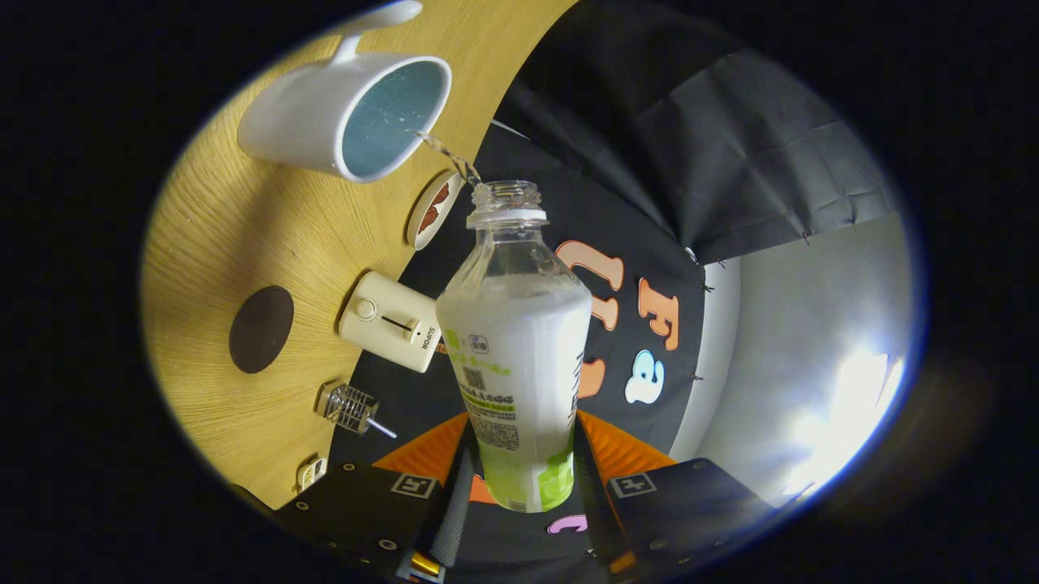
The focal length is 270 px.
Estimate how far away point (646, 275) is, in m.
1.04
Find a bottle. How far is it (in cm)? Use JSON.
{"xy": [514, 302], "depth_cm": 7.9}
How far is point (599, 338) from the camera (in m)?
0.81
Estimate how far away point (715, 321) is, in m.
1.43
